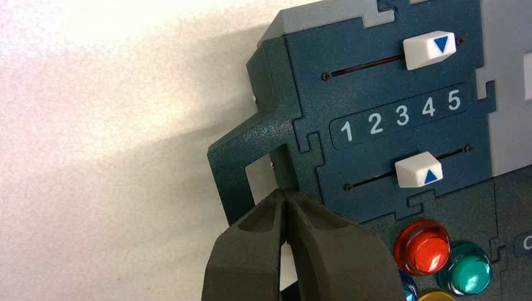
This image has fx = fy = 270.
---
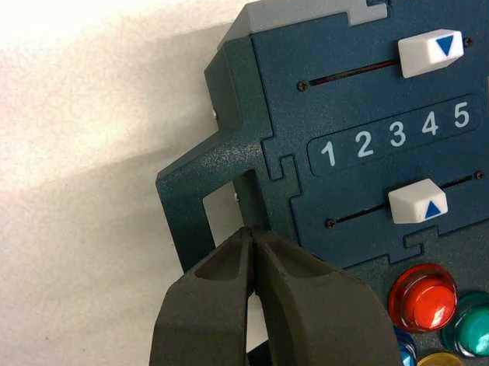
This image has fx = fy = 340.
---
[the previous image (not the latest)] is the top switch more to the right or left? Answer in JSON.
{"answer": "right"}
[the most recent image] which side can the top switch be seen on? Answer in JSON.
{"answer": "right"}
